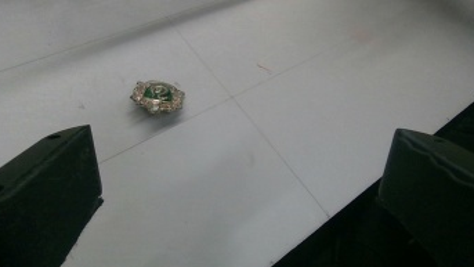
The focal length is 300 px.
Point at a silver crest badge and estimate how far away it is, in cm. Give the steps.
Position in the image: (158, 96)
Opposite edges: (134, 90), (181, 105)
Span in pixels = sqrt((181 - 134)^2 + (105 - 90)^2) = 49 px
Physical span ≈ 3.2 cm
Depth = focal length * physical span / span in pixels = 300 * 3.2 / 49 = 19.6 cm
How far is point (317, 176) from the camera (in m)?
0.20
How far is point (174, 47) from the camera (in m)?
0.23
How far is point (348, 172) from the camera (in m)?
0.21
